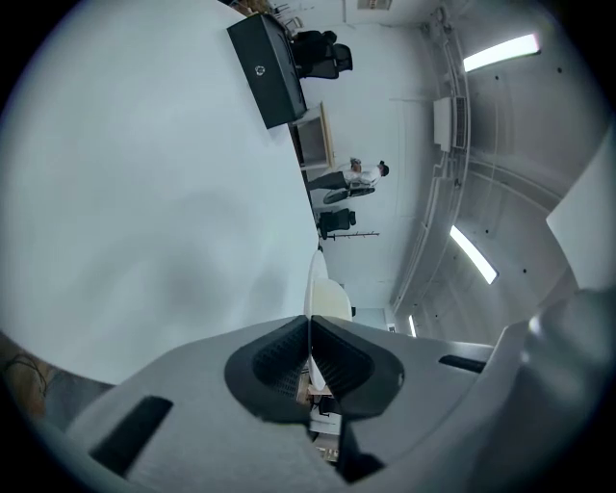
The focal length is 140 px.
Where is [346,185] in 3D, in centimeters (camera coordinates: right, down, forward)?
(65.8, -105.7, 239.1)

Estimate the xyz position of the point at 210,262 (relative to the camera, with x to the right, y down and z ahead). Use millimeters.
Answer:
(-112, 19, 148)

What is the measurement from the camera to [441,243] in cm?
266.1

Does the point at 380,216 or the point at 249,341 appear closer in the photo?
the point at 249,341

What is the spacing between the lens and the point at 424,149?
222.9 centimetres

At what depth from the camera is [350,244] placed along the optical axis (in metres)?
3.88

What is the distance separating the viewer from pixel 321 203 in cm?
336.8

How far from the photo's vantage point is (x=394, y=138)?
2274 mm

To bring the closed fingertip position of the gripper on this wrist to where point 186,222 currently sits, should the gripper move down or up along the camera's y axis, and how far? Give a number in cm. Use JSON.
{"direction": "up", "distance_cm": 7.6}

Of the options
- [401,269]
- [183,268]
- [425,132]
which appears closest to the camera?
[183,268]

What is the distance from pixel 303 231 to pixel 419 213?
12.434ft

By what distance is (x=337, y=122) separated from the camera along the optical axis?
2.33 m

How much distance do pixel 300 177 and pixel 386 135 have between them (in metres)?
3.09

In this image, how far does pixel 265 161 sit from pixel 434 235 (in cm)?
403.6

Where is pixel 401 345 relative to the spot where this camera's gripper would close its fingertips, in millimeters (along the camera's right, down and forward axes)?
(38, -4, -53)

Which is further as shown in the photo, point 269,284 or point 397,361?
point 269,284

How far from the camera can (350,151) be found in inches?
103.02

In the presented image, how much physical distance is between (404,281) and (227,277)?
5211mm

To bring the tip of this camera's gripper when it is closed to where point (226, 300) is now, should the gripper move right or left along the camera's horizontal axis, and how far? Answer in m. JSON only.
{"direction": "left", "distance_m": 0.113}

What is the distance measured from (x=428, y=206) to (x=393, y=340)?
374.4 centimetres

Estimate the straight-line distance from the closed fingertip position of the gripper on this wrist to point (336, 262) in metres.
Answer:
4.35

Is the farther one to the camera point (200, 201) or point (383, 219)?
point (383, 219)

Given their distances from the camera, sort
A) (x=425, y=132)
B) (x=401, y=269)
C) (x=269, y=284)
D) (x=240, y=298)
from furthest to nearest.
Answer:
(x=401, y=269), (x=425, y=132), (x=269, y=284), (x=240, y=298)

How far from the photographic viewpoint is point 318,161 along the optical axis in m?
2.80

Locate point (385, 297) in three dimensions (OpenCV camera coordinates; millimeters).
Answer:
(2921, 1947, 4969)

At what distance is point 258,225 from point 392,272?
4939mm

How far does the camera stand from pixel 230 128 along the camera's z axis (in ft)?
0.53
